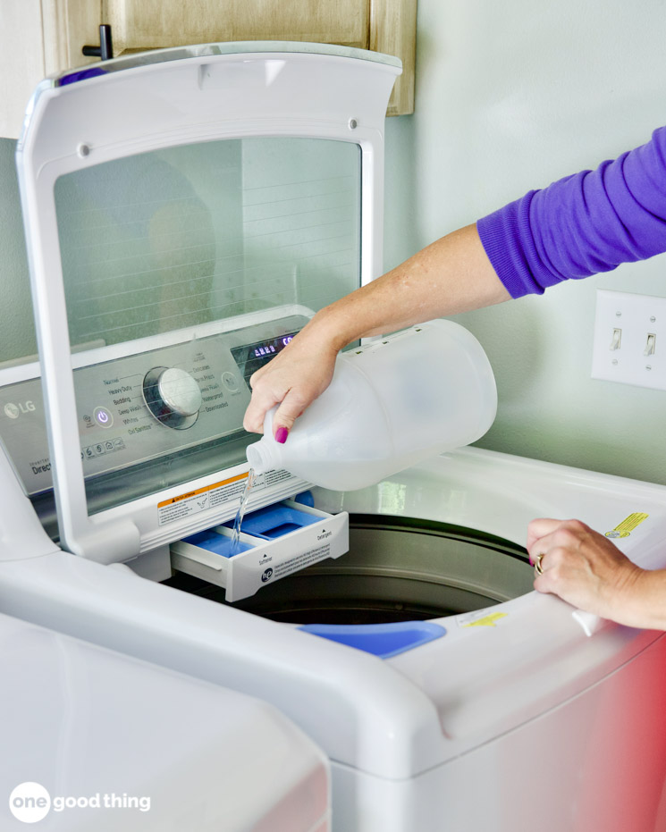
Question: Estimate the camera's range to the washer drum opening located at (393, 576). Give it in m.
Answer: I'd estimate 1.68m.

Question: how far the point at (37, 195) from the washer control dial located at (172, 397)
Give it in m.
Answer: Roughly 0.31m.

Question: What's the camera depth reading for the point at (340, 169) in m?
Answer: Maybe 1.70m.

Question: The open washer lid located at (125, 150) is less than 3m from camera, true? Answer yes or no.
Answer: Yes

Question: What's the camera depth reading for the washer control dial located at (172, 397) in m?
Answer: The camera is 1.57m from the washer control dial located at (172, 397).

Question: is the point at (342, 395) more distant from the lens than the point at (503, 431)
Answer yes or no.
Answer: No

